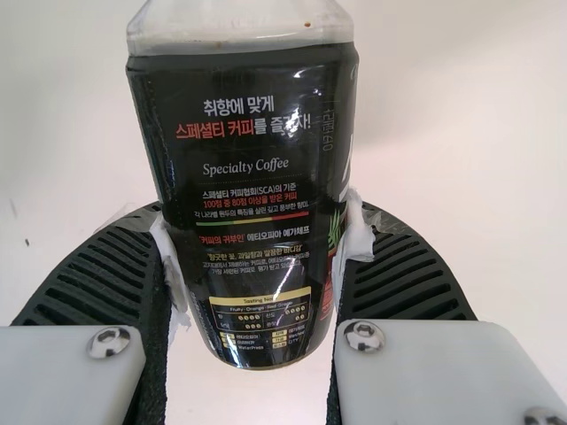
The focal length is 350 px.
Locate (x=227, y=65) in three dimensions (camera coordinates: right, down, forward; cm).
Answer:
(-1.2, -3.1, 7.4)

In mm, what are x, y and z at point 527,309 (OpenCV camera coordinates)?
(162, 65, 229)

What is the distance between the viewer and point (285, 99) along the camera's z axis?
7.8 cm

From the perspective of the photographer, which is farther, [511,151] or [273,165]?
[511,151]

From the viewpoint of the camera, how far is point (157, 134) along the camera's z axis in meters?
0.08

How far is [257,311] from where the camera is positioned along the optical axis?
0.10 m

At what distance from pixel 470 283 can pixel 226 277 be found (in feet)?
0.66

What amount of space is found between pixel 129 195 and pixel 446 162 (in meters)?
0.25

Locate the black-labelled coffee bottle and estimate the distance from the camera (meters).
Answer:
(248, 185), 0.085 meters

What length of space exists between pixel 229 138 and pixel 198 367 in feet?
1.00

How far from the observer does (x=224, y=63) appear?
74mm

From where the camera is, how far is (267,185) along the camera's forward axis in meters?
0.09

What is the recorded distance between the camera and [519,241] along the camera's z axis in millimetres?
219

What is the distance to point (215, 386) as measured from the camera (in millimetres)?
327

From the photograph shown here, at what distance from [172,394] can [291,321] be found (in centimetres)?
30.4

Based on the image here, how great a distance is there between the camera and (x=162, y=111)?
79 mm

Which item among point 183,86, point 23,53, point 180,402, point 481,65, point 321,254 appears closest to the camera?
point 183,86

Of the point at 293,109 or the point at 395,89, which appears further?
the point at 395,89
